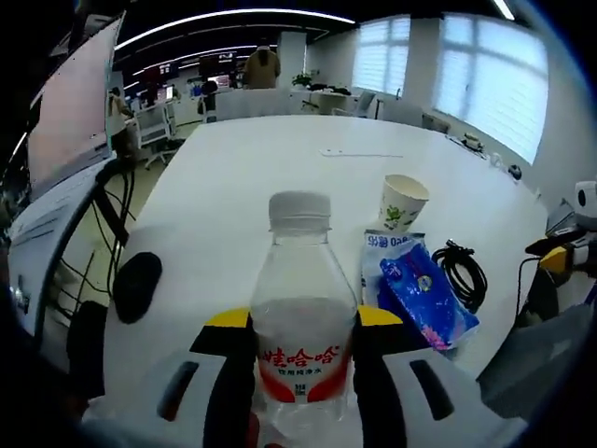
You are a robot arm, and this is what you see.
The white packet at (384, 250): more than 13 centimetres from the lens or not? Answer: Yep
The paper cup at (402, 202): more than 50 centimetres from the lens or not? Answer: Nope
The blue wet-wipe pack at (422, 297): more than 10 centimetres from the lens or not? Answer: Yep
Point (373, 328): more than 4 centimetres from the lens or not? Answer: Yep
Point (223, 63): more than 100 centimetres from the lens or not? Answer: Yep
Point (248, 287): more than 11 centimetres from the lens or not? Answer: Yep
